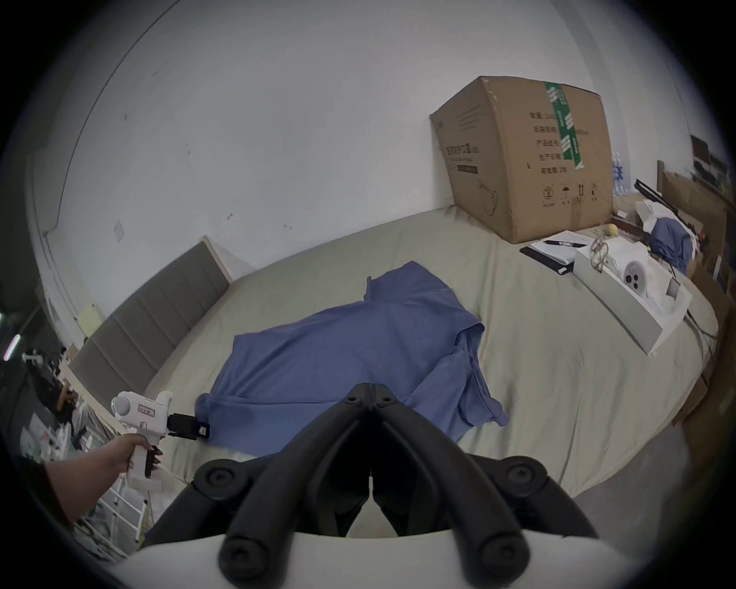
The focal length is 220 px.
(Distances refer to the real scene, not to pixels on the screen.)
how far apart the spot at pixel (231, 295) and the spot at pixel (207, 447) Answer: Approx. 36.1 inches
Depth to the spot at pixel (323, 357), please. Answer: Approx. 17.2 inches
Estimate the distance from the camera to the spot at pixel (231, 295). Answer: Approx. 41.6 inches
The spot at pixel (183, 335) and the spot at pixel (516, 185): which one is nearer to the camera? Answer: The spot at pixel (516, 185)
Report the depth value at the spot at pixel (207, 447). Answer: Approx. 11.8 inches
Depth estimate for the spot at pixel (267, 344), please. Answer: Approx. 21.0 inches
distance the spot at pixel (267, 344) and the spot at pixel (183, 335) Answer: Approx. 30.4 inches
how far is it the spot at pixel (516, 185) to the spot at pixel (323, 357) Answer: Approx. 26.2 inches
